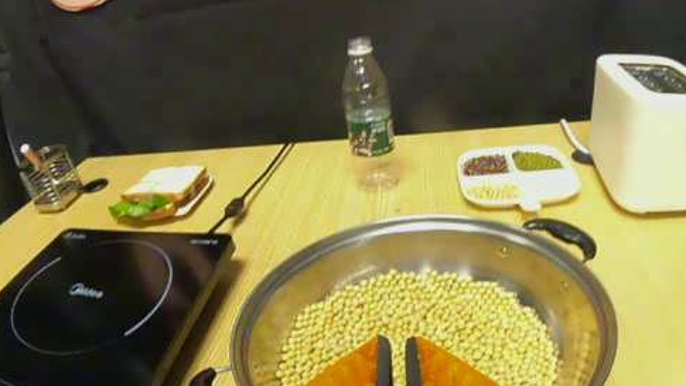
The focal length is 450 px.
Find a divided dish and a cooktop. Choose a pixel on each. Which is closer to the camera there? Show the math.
Divided dish: pixel (518, 174), depth: about 58.8 cm
Cooktop: pixel (85, 338), depth: about 30.2 cm
Depths: 30.2 < 58.8
Closer to the camera: cooktop
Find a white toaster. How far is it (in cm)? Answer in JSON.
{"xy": [658, 132], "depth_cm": 41.9}
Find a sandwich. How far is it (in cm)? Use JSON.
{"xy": [159, 188], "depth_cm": 58.7}
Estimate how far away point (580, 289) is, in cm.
30.5
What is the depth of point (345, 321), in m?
0.364
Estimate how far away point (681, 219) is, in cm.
43.8
